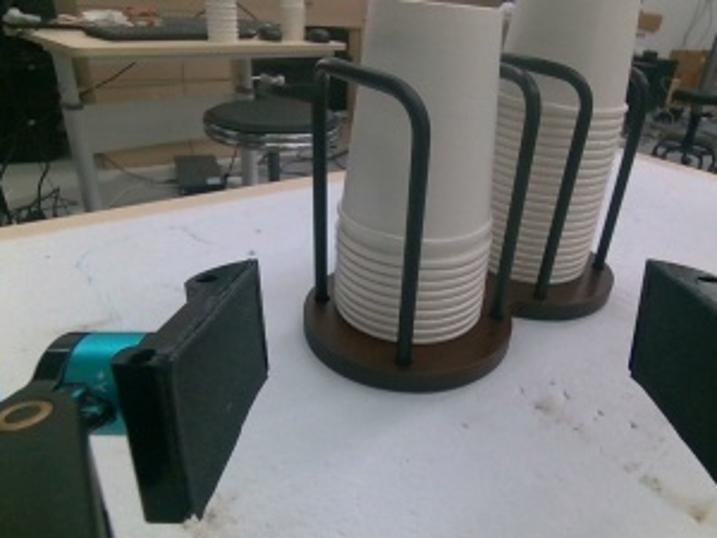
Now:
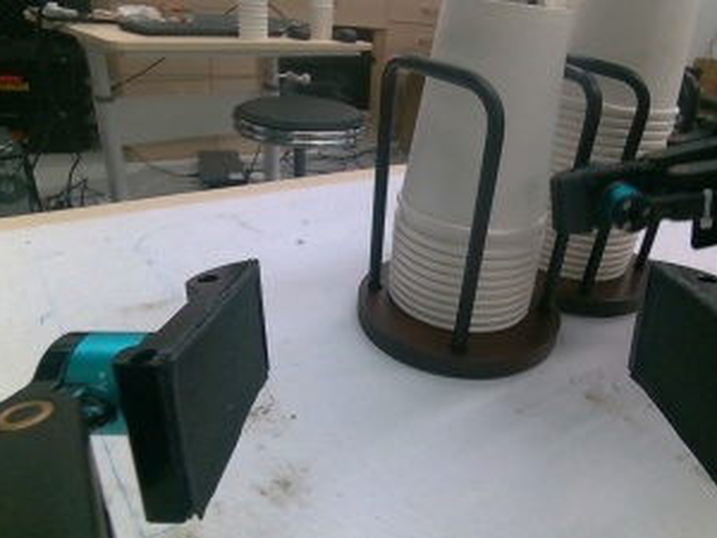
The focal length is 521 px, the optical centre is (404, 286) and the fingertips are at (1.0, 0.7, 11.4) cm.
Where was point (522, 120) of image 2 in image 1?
[456, 124]
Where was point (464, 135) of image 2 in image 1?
[397, 141]
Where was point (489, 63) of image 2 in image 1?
[417, 67]
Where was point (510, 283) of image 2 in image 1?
[455, 292]
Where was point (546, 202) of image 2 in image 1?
[489, 206]
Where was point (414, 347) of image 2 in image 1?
[358, 362]
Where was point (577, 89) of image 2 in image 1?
[516, 89]
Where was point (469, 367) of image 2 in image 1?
[414, 380]
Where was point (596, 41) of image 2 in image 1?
[537, 40]
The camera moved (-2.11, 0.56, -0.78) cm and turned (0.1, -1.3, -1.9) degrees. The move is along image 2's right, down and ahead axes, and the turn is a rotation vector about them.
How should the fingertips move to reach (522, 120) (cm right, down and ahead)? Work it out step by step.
Match in image 1: (456, 124)
Lens distortion: small
With the camera's turn undone = (456, 124) rotated by (-0.1, 1.3, 1.9) degrees = (473, 127)
Disparity in x = 473 - 522 = -49 px
Pixels from centre = 473 - 404 = 69 px
Depth = (focal length × move right - pixels from centre × move ahead) / disparity = (521 × (-2.11) - 69 × (-0.78)) / (-49) = (-1099.31 - (-53.82)) / (-49) = -1045.49 / (-49) = 21.3 cm
Right of the camera = (x - centre x) × depth / focal length = (522 - 404) × 21.3 / 521 = 4.8 cm
Down from the camera = (y - centre y) × depth / focal length = (120 - 286) × 21.3 / 521 = -6.8 cm
From the fingertips = (right, down, depth) - fingertips = (4.8, -6.8, 21.3) - (1.0, 0.7, 11.4) = (3.8, -7.5, 9.9) cm
Between the fingers? no
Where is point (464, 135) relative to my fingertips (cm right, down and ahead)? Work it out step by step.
Match in image 1: (397, 141)
Lens distortion: small
With the camera's turn undone = (397, 141) rotated by (-0.1, 1.3, 1.9) degrees = (414, 142)
Disparity in x = 414 - 464 = -50 px
Pixels from centre = 414 - 404 = 10 px
Depth = (focal length × move right - pixels from centre × move ahead) / disparity = (521 × (-2.11) - 10 × (-0.78)) / (-50) = (-1099.31 - (-7.8)) / (-50) = -1091.51 / (-50) = 21.8 cm
Right of the camera = (x - centre x) × depth / focal length = (464 - 404) × 21.8 / 521 = 2.5 cm
Down from the camera = (y - centre y) × depth / focal length = (135 - 286) × 21.8 / 521 = -6.3 cm
From the fingertips = (right, down, depth) - fingertips = (2.5, -6.3, 21.8) - (1.0, 0.7, 11.4) = (1.5, -7.0, 10.4) cm
Between the fingers? no
